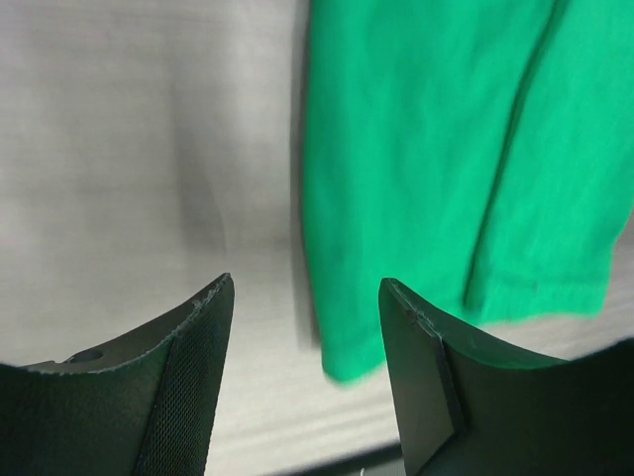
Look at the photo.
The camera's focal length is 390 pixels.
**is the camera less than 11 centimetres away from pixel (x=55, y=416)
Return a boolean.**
true

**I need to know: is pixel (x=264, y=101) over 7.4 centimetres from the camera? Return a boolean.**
true

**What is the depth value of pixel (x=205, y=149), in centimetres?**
14.1 centimetres

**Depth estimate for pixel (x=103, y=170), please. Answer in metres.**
0.132 metres

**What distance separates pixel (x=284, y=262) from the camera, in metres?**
0.169 metres

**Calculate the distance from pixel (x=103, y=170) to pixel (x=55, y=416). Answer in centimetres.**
10.3 centimetres

